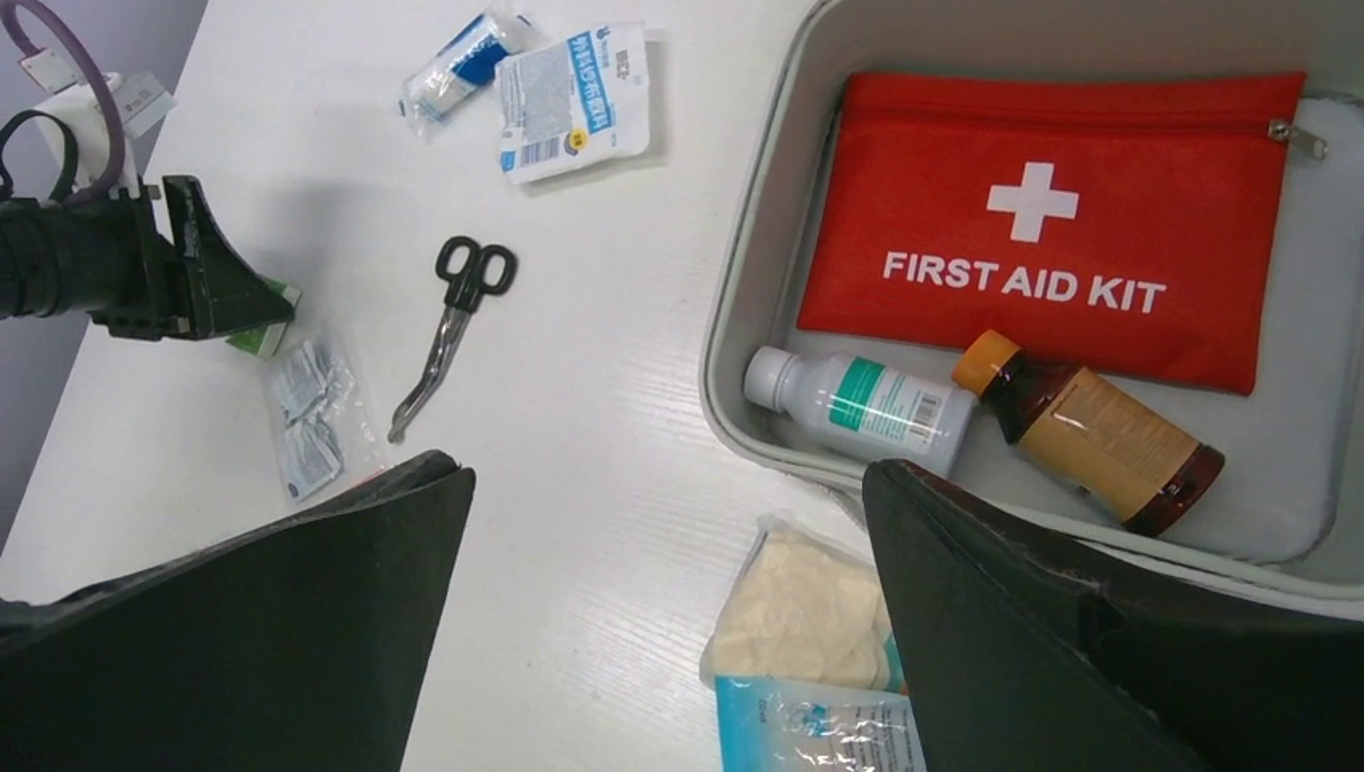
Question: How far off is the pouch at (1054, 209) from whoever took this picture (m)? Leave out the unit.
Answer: 0.306

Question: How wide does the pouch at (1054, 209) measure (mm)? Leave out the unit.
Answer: 131

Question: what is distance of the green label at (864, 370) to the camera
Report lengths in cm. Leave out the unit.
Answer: 31.4

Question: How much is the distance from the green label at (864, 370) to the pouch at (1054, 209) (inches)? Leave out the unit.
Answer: 4.3

